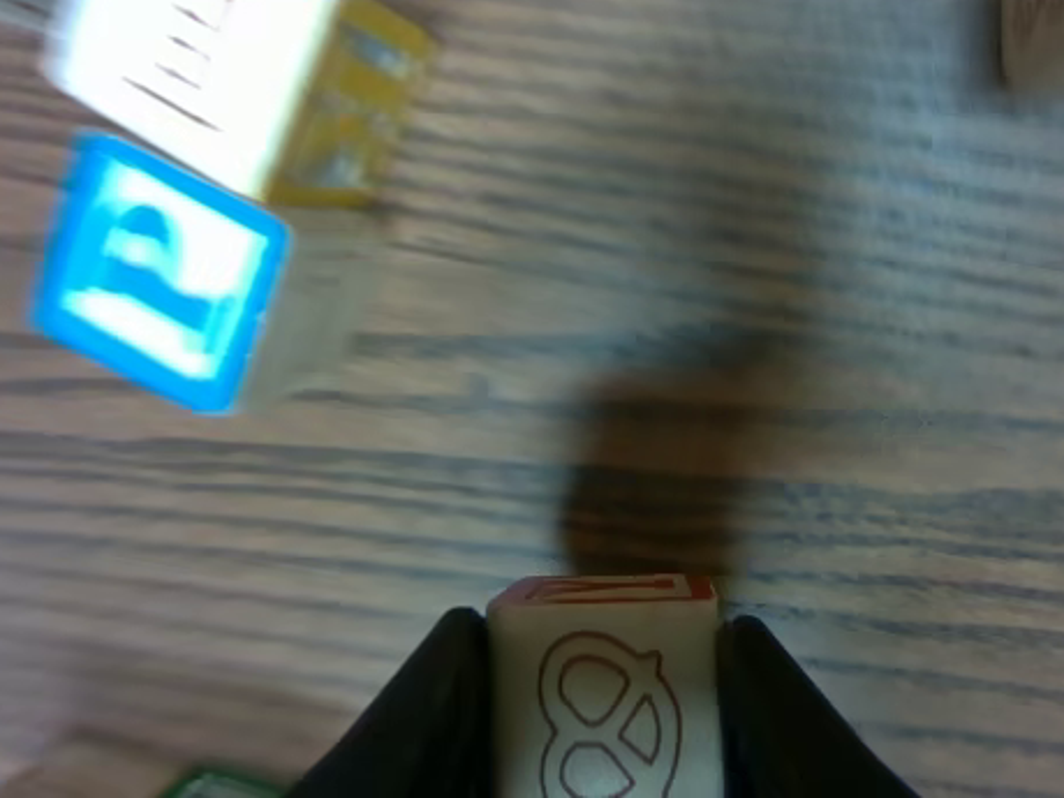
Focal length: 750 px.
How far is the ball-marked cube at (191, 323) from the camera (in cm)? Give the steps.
Physical size ≈ 2.9 cm
Edge pixels: (170, 396), (231, 194)
Size in the image = √((231 - 170)² + (396 - 194)²) = 211 px
Distance from the camera = focal length × physical size / size in the image = 750 × 2.9 / 211 = 10.3 cm
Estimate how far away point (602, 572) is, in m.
0.129
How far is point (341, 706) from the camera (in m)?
0.143
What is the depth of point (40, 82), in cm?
12.9
